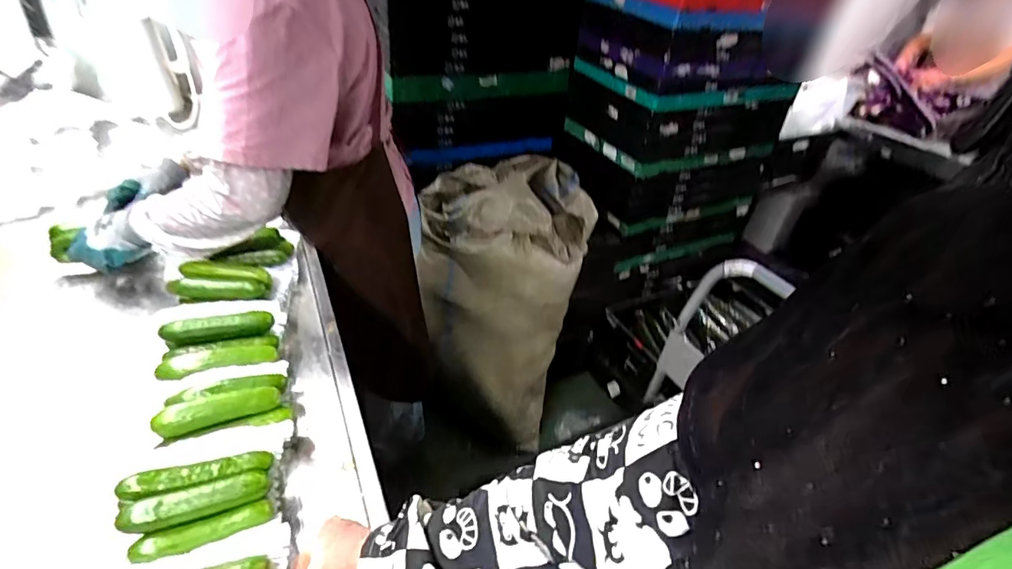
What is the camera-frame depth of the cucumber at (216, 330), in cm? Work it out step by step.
Edges: (158, 335), (274, 321)
Actual size across the line of sight ≈ 15.9 cm
Size in pixels = √((274 − 158)² + (335 − 321)²) = 117 px
Focal length ≈ 490 px
Depth = focal length × actual size ÷ size in pixels = 490 × 15.9 ÷ 117 = 66.6 cm
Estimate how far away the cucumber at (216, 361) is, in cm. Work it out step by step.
Edges: (155, 371), (276, 349)
Actual size across the line of sight ≈ 16.3 cm
Size in pixels = √((276 − 155)² + (371 − 349)²) = 123 px
Depth = focal length × actual size ÷ size in pixels = 490 × 16.3 ÷ 123 = 64.9 cm
